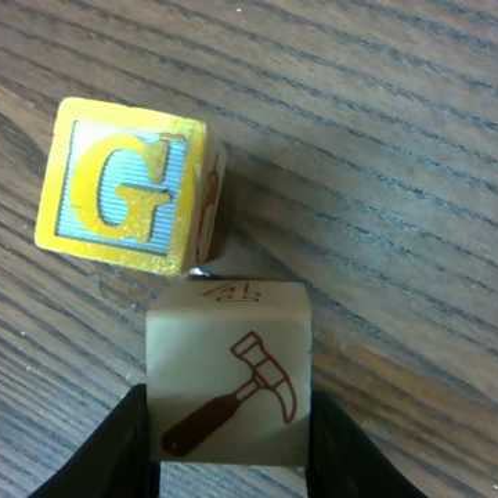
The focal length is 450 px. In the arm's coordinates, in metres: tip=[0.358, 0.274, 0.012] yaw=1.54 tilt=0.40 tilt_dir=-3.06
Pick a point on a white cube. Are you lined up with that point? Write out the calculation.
White cube: pixel (227, 327)
Where the gripper would land: (242, 411)
Error right in the image ≈ -0.003 m
Error up in the image ≈ 0.020 m
Image right, in the arm's axes = (cos(yaw), sin(yaw)) = (cos(1.54), sin(1.54)) = (0.031, 1.000)
Image up, in the arm's axes = (-sin(yaw), cos(yaw)) = (-1.000, 0.031)
Move = error right × image right + error up × image up = -0.003 × (0.031, 1.000) + 0.020 × (-1.000, 0.031) = (-0.020, -0.002) m
Goal = tip + move = (0.358, 0.274) + (-0.020, -0.002) = (0.338, 0.272) m
Distance to move = √((-0.020)² + (-0.002)²) = 0.02010 m
Lined up (within 0.02 m)? 0.02010 ≥ 0.02, so no
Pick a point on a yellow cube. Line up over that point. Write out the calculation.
Yellow cube: pixel (134, 158)
Where the gripper would land: (242, 411)
Error right in the image ≈ -0.021 m
Error up in the image ≈ 0.051 m
Image right, in the arm's axes = (cos(yaw), sin(yaw)) = (cos(1.54), sin(1.54)) = (0.031, 1.000)
Image up, in the arm's axes = (-sin(yaw), cos(yaw)) = (-1.000, 0.031)
Move = error right × image right + error up × image up = -0.021 × (0.031, 1.000) + 0.051 × (-1.000, 0.031) = (-0.052, -0.019) m
Goal = tip + move = (0.358, 0.274) + (-0.052, -0.019) = (0.306, 0.255) m
Distance to move = √((-0.052)² + (-0.019)²) = 0.055 m
Already lined up (within 0.02 m)? 0.055 ≥ 0.02, so no
